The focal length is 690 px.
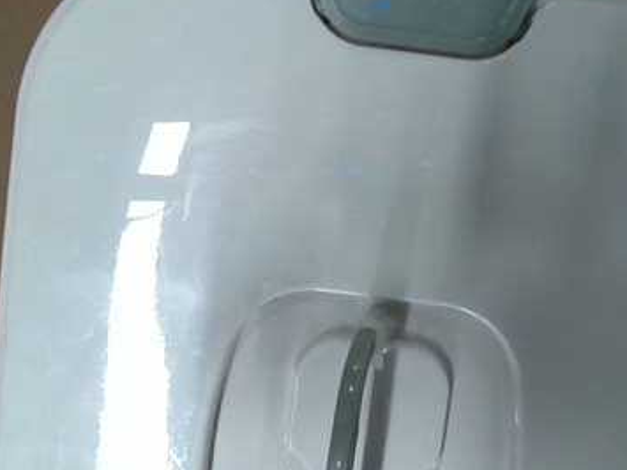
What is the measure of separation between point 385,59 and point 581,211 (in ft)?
0.246

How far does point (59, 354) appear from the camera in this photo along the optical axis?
219 mm

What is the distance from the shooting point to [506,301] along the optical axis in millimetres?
209

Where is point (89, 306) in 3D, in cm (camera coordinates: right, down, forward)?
(-6.9, 2.2, 21.8)

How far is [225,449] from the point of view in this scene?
0.730ft

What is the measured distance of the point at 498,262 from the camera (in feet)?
0.682

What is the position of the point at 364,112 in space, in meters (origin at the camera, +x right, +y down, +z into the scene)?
(0.016, -0.037, 0.205)

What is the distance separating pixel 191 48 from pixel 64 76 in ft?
0.128

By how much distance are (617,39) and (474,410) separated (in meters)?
0.122

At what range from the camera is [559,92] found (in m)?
0.199

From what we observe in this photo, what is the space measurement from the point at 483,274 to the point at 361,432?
2.48 inches

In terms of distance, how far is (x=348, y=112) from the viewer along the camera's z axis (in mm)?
205

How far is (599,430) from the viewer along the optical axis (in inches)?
8.33

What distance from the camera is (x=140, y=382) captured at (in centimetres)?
22.0

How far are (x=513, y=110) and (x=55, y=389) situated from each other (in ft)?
0.542

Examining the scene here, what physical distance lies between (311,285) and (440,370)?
0.049 metres

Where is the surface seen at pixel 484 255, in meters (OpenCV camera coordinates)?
(0.053, 0.006, 0.208)

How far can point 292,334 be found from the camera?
216 millimetres
